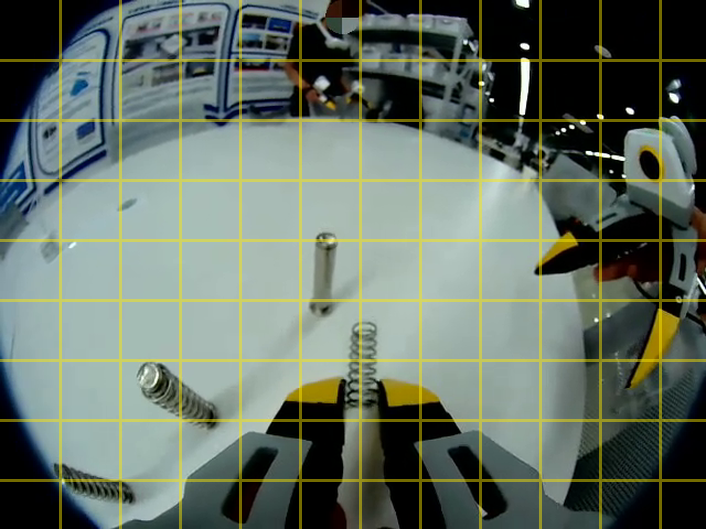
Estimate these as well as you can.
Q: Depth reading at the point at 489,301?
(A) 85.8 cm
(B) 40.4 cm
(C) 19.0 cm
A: C
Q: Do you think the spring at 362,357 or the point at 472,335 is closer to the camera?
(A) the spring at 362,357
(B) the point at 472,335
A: A
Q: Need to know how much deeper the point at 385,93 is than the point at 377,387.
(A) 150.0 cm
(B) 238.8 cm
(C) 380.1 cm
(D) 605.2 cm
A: B
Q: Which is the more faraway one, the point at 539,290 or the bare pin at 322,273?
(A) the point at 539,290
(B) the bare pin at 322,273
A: A
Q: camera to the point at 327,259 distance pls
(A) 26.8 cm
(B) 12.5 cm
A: B
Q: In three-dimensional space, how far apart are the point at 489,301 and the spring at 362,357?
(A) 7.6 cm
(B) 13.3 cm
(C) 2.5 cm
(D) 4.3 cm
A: B
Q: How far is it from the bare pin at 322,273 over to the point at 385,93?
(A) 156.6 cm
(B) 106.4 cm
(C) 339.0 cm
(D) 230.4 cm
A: C
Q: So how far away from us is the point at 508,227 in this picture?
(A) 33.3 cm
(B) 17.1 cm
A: A
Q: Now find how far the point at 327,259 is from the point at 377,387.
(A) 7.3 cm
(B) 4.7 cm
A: A
